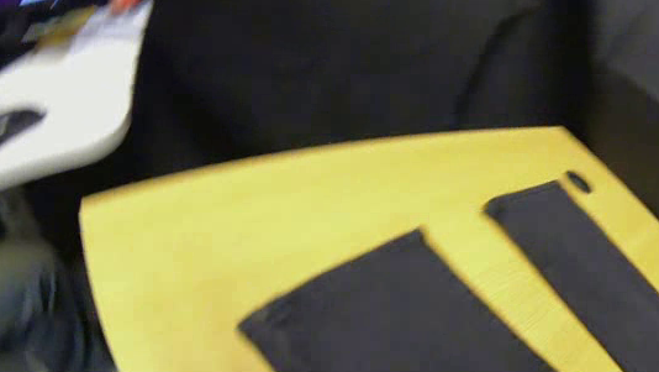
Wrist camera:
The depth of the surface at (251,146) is 81.1cm.
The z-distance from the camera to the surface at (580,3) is 54.9cm.
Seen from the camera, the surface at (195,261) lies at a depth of 33.2cm.
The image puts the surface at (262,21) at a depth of 62.9cm.
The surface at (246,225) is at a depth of 36.7cm.
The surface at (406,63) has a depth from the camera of 71.9cm.
